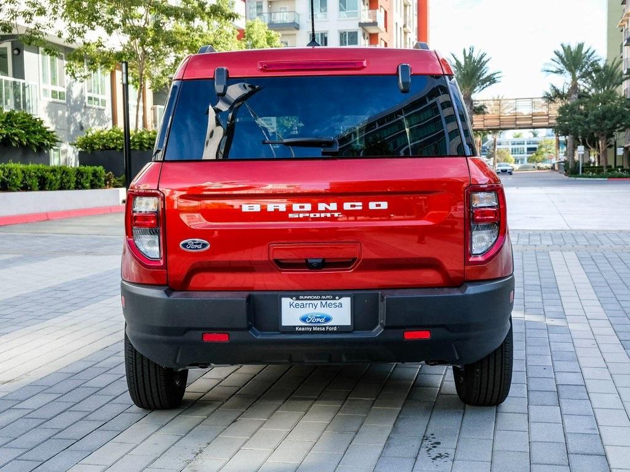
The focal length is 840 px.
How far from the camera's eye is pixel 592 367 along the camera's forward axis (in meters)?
5.48

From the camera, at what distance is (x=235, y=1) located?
44.5m

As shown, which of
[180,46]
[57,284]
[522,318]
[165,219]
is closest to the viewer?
[165,219]

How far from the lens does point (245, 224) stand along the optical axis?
383cm

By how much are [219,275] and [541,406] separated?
1986 mm

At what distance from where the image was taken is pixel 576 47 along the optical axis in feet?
224

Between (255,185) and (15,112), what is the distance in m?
21.3

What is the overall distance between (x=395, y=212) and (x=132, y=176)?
76.9ft

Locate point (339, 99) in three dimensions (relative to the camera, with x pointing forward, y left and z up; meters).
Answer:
(4.01, -0.12, 0.65)

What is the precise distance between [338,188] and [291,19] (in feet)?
217

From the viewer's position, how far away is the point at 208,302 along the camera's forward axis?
12.6 feet

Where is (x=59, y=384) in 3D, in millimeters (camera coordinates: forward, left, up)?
(5270, 1607, -934)

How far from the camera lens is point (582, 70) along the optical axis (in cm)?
7006

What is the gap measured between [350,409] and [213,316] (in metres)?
1.16

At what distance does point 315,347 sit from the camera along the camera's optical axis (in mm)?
3891

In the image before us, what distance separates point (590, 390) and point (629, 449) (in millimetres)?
1053

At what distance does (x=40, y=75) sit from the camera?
1160 inches

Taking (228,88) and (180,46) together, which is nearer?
(228,88)

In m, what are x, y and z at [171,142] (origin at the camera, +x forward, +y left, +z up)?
(4.00, 0.69, 0.45)

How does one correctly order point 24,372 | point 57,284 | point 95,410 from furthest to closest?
point 57,284
point 24,372
point 95,410

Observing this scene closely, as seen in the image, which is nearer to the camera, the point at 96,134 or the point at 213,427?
the point at 213,427

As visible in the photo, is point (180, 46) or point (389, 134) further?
point (180, 46)

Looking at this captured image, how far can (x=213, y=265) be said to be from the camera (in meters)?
3.87
